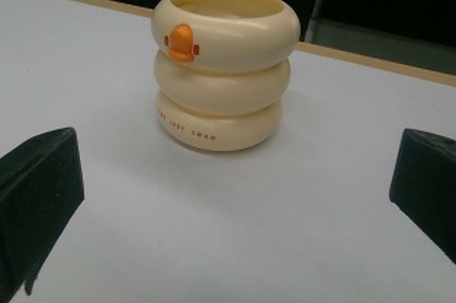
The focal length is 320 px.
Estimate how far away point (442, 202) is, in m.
0.07
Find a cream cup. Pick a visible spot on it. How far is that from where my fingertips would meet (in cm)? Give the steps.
Where the fingertips would meet: at (235, 148), depth ≈ 11.2 cm
Cream cup: at (227, 29), depth ≈ 18.2 cm
Ahead = object depth - fingertip depth = 18.2 - 11.2 = 7.0 cm
Right of the fingertips ≈ 0.1 cm
Down from the fingertips ≈ -6.4 cm
Straight-line distance = √(ahead² + right² + down²) = √(7.0² + 0.1² + (-6.4)²) = 9.5 cm
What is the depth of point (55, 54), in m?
0.36
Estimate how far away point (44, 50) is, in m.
0.37
